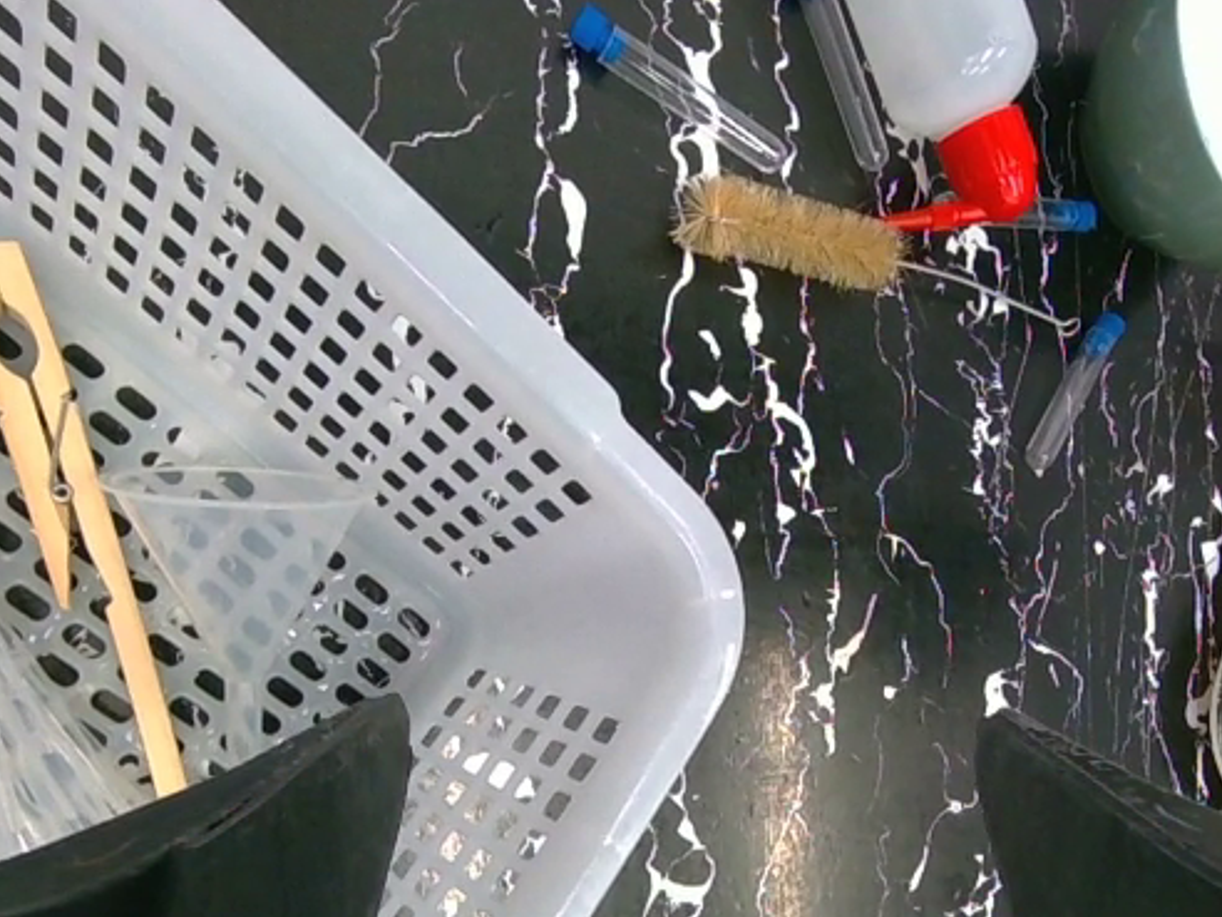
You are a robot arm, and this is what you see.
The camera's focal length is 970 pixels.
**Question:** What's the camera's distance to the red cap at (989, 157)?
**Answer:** roughly 367 mm

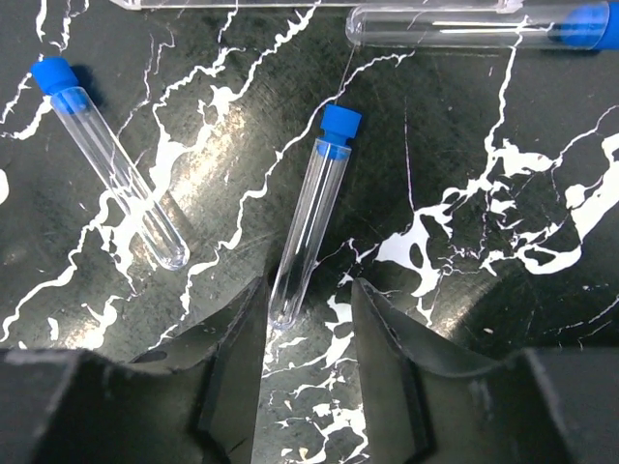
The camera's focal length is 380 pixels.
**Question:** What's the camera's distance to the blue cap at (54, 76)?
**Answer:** roughly 134 mm

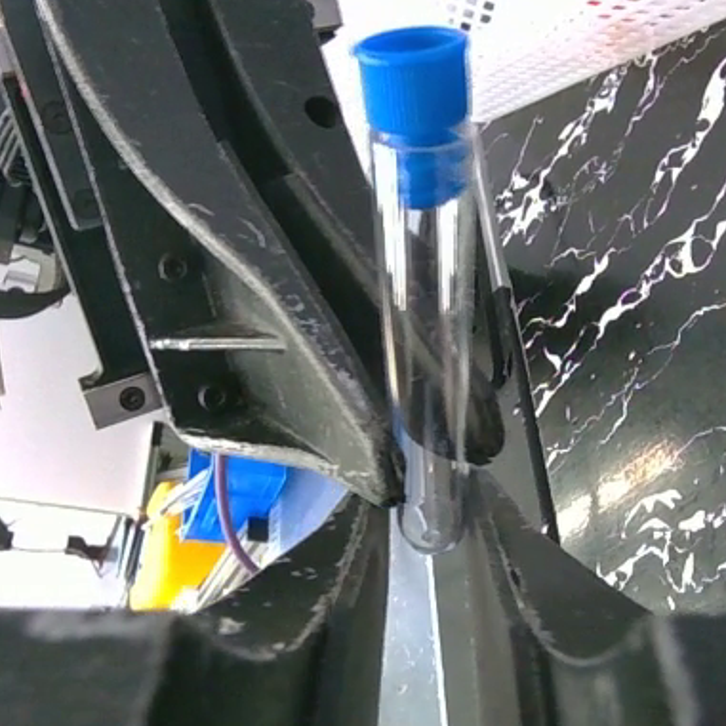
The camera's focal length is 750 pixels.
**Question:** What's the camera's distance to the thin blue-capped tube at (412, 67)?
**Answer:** roughly 79 mm

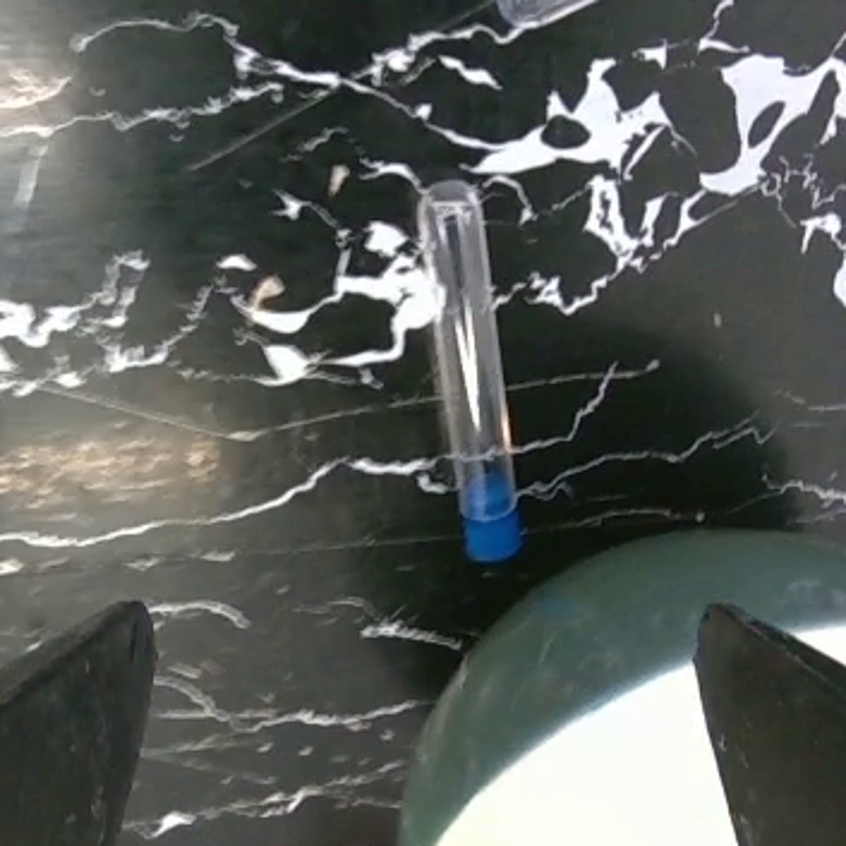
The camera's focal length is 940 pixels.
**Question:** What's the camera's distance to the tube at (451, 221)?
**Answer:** roughly 192 mm

